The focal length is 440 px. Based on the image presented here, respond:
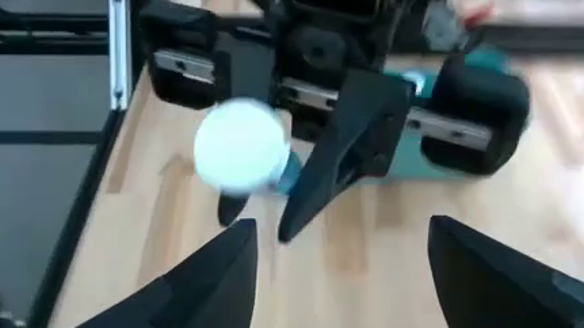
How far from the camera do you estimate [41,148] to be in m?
1.648

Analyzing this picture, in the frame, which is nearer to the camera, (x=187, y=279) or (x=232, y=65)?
(x=187, y=279)

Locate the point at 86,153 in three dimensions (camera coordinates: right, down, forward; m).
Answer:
(-0.742, -0.037, 1.631)

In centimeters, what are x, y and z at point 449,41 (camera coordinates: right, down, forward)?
(21.7, -16.9, 60.2)

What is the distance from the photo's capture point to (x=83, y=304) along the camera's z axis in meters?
0.387

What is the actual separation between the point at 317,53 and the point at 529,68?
51.9 cm

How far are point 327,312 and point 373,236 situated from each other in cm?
9.0

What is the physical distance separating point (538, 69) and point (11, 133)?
5.793 feet

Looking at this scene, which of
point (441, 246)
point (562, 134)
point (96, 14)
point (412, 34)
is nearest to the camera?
point (441, 246)

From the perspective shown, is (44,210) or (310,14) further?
(44,210)

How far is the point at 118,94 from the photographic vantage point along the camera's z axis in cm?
55.3

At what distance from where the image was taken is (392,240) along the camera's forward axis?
16.86 inches

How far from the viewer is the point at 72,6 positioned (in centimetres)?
221.4

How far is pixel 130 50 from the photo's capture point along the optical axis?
578 millimetres

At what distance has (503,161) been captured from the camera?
20.5cm

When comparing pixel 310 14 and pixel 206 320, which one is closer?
pixel 206 320

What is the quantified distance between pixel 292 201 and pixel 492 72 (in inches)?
4.23

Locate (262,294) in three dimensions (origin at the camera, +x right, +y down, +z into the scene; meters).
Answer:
(-0.026, 0.115, 0.392)

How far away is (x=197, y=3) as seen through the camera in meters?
0.705

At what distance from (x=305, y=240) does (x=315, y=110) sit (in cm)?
23.0

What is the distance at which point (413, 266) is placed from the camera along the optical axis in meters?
0.409

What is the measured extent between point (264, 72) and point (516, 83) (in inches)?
4.32

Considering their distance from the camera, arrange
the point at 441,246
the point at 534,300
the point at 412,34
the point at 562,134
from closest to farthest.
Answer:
the point at 534,300 → the point at 441,246 → the point at 562,134 → the point at 412,34
